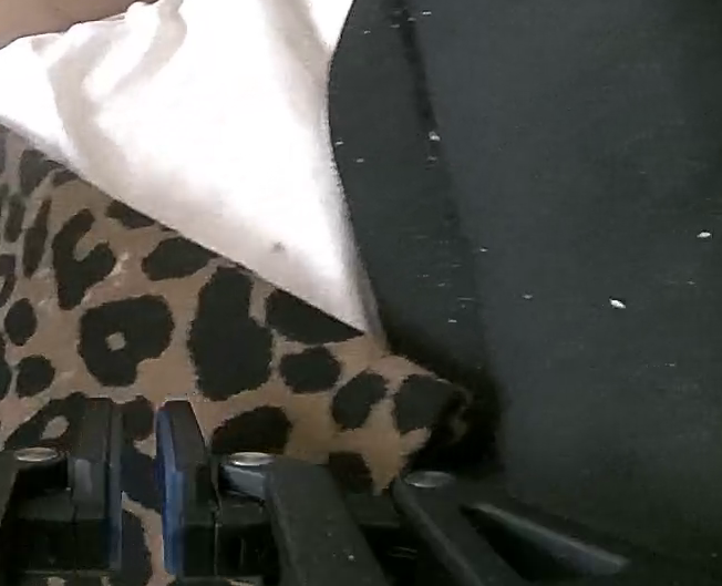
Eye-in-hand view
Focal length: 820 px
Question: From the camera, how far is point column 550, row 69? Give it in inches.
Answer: ~8.2 inches

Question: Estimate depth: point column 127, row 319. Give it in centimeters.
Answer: ~21.6 centimeters

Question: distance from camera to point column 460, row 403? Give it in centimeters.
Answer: ~19.1 centimeters

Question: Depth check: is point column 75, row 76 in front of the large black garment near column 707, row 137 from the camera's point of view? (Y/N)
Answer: N

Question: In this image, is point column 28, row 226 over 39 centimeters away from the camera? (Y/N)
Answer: N

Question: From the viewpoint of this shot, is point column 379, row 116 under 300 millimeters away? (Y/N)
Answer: Y

